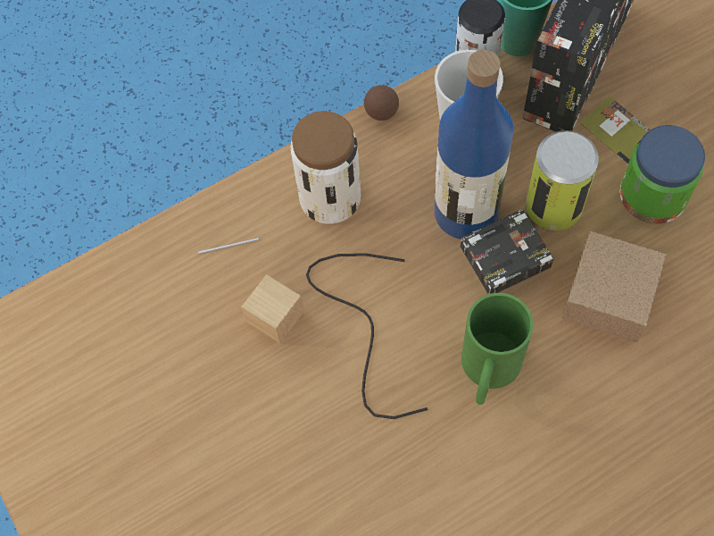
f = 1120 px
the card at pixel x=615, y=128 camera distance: 1.35 meters
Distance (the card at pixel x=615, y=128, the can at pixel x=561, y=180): 0.20 meters
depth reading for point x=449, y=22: 2.53 meters
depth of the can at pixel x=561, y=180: 1.19 meters
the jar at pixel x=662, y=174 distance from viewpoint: 1.21 meters
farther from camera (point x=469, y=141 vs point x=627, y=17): point x=627, y=17
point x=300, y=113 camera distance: 2.44 meters
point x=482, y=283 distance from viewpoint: 1.27 meters
